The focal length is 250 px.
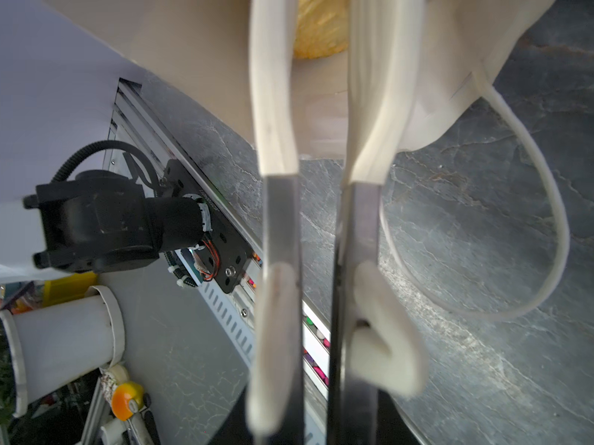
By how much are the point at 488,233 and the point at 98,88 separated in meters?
0.622

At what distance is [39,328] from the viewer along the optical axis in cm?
46.5

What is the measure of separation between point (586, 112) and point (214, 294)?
0.387 m

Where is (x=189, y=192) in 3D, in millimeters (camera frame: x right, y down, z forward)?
(-145, -39, 353)

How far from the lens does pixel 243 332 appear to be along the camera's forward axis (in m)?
0.324

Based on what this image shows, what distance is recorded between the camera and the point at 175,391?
0.436m

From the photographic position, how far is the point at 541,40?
0.447ft

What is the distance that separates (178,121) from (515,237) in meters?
0.411

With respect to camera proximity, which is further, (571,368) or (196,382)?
(196,382)

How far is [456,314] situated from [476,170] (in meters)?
0.098

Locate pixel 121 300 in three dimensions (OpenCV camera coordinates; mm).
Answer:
(-353, 148, 539)

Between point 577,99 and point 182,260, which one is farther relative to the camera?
point 182,260

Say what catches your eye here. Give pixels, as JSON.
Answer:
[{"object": "bread", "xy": [320, 30]}, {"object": "white cord handle", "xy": [563, 231]}]

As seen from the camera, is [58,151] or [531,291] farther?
[58,151]

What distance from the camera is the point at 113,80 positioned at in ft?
1.545

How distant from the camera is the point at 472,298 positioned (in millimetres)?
171

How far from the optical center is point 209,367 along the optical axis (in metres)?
0.373

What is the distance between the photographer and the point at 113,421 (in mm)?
583
